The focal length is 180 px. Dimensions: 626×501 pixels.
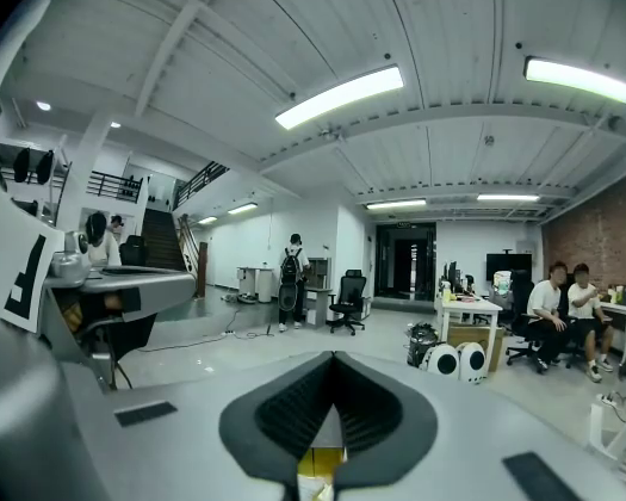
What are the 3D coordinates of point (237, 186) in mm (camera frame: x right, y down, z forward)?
(-1739, -1471, 3982)

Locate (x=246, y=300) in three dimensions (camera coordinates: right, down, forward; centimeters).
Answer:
(-137.3, 98.5, 351.3)

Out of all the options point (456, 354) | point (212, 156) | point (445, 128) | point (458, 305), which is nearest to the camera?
point (456, 354)

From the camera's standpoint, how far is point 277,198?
4.42 m

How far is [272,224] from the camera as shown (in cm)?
435.1

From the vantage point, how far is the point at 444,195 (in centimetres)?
291.8

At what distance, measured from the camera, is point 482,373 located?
1.00 m

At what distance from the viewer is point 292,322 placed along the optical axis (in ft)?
10.43

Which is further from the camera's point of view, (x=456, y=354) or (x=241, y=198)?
(x=241, y=198)

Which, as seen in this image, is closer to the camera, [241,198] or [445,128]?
[445,128]

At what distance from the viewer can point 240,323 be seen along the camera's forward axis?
268.0cm

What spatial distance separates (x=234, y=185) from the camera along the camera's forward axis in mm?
3915

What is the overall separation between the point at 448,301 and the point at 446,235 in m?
3.13

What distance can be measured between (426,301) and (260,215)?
191.46 inches

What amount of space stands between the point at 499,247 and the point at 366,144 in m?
4.06

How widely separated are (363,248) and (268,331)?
291.0cm

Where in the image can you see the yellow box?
[320, 458]

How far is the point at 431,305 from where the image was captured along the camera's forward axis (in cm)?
386.6
